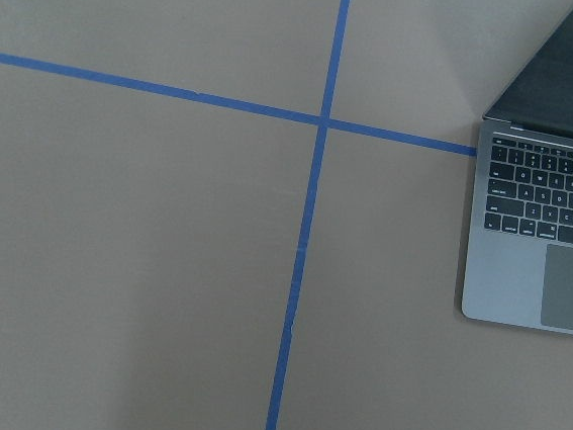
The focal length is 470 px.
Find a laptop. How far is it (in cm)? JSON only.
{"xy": [558, 245], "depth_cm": 49.8}
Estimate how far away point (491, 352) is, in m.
0.483
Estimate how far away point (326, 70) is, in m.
0.507
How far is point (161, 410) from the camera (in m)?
0.443
